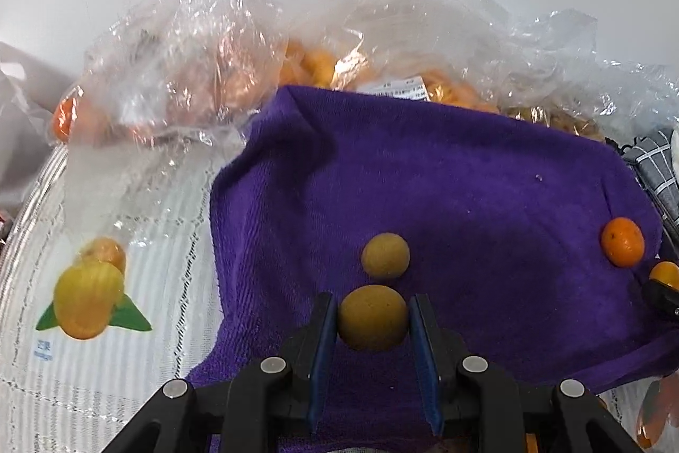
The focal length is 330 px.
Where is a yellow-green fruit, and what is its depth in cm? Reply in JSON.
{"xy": [372, 322], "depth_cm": 10.9}
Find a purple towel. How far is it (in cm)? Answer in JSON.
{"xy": [503, 207], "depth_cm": 22.6}
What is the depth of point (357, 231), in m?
0.188
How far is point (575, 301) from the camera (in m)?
0.183
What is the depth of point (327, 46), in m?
0.228
